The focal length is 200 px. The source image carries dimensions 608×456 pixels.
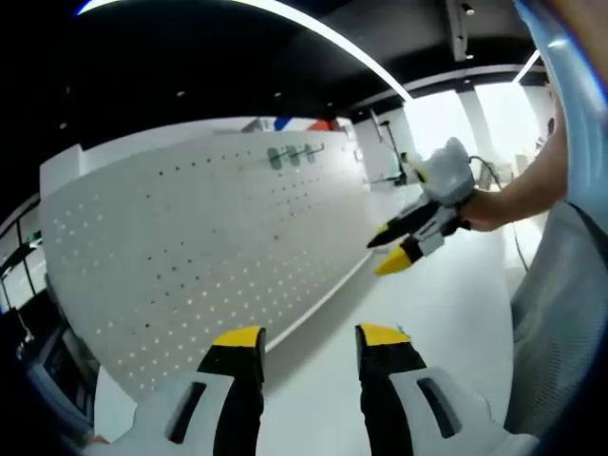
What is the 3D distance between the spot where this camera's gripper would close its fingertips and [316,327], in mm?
262

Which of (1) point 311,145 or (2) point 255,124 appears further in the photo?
(2) point 255,124

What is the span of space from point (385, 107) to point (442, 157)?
5.676m

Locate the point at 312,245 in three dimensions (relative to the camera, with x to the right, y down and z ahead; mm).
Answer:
(9, 26, 414)

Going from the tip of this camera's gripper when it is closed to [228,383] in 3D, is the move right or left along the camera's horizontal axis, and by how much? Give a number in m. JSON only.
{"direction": "left", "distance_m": 0.026}

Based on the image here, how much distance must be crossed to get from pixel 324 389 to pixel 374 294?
0.231 m

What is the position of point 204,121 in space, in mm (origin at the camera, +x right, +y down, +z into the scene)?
(-1549, -1679, 2415)

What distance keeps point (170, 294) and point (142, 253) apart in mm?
66

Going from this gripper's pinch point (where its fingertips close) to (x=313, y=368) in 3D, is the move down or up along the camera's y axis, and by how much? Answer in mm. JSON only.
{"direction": "down", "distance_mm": 153}

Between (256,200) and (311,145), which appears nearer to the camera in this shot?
(256,200)

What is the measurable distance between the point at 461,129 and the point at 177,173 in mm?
5573

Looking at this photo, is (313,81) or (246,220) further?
(313,81)

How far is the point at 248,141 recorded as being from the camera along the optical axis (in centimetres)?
31.5

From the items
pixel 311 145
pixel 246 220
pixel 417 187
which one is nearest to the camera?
pixel 246 220

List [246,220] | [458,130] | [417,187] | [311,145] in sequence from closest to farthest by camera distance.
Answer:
[246,220] → [311,145] → [417,187] → [458,130]

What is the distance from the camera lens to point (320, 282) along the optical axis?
0.426 metres

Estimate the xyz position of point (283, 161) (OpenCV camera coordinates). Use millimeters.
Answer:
(-46, -136, 370)

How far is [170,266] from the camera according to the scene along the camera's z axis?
22.2 centimetres

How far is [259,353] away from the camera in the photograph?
0.081 meters

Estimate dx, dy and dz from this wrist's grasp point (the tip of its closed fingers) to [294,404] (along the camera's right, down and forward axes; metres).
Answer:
(-0.014, 0.175, 0.070)

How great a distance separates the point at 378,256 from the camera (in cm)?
55.8

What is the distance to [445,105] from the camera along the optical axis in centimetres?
339.6

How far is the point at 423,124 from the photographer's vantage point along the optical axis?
3979 millimetres

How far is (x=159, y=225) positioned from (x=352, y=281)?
0.424m

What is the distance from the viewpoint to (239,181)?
30.5 centimetres

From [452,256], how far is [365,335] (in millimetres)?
454

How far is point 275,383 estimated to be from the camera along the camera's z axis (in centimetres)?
23.8
